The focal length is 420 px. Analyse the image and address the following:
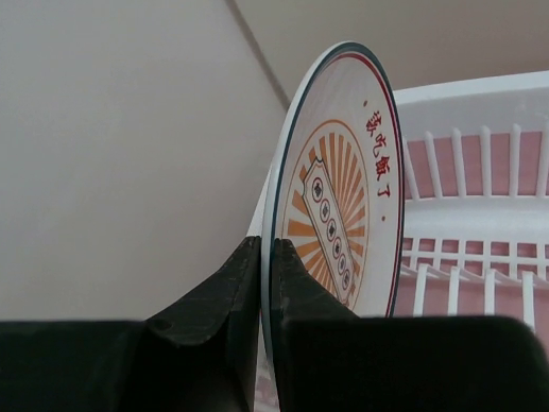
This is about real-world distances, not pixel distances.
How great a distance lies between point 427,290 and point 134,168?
0.260 metres

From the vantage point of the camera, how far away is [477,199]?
1.157ft

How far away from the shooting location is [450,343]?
0.032 m

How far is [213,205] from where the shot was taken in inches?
17.26

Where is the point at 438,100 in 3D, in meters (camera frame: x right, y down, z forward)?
(0.114, -0.073, 0.285)

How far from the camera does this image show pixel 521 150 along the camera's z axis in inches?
11.69

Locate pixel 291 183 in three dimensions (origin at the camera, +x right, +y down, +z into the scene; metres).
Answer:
(0.007, -0.009, 0.160)

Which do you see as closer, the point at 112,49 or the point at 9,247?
the point at 9,247

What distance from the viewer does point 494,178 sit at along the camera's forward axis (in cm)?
32.9

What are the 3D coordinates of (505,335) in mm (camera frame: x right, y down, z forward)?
(18, 10, 32)

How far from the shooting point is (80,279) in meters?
0.318

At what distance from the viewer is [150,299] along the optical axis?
0.378 metres

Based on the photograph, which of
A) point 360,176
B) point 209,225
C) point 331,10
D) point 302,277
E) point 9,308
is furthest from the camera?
point 209,225

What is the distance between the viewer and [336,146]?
194 mm

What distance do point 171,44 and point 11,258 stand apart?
21.6cm

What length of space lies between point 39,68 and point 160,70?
0.106 metres

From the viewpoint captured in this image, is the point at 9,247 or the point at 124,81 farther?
the point at 124,81

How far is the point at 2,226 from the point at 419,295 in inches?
11.67

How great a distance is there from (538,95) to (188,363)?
0.292 metres

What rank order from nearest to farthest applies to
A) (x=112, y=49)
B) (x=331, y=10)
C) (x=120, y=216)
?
1. (x=112, y=49)
2. (x=120, y=216)
3. (x=331, y=10)

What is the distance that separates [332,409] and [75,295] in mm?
330

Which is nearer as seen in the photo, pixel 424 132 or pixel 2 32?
pixel 2 32

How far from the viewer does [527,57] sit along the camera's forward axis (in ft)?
1.109
